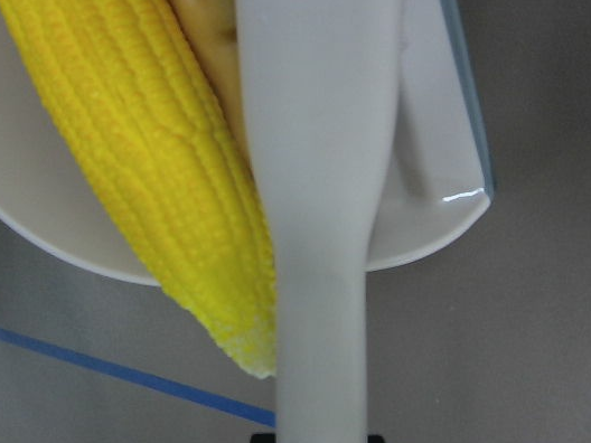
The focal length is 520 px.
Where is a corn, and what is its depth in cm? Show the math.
Position in the image: (116, 74)
Edges: (79, 165), (214, 97)
Apparent size = √((214 − 79)² + (165 − 97)²) = 151 px
Physical size ≈ 4.2 cm
Distance = focal length × physical size / apparent size = 520 × 4.2 / 151 = 14.5 cm
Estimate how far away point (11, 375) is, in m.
0.359
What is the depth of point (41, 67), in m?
0.142
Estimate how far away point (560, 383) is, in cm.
19.0
